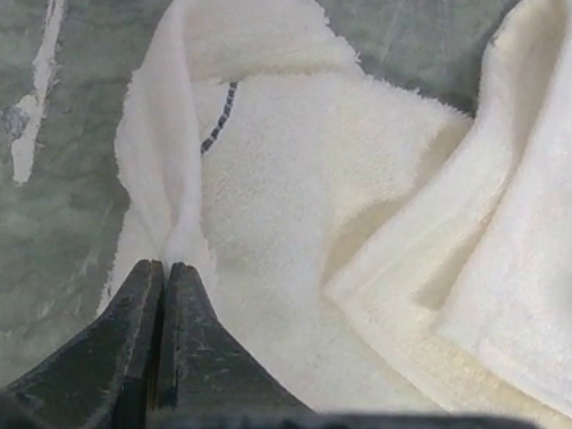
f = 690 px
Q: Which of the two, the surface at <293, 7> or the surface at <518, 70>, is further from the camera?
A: the surface at <518, 70>
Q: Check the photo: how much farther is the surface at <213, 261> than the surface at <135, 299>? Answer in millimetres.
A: 89 mm
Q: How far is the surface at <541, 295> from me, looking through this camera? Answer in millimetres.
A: 245 mm
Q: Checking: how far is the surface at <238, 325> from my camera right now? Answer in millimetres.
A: 213 mm
